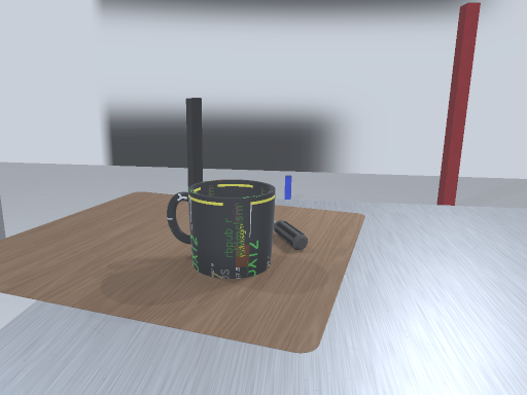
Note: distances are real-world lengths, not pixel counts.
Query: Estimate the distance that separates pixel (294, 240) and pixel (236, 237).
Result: 10.6 cm
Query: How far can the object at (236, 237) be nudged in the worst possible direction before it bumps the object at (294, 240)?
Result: 3.4 cm
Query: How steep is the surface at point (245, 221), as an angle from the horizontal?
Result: 88 degrees
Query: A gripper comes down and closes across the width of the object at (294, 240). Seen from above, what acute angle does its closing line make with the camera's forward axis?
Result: 70 degrees
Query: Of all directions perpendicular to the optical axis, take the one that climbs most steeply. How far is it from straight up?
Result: 14 degrees
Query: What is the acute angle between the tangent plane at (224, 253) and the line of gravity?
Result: 3 degrees
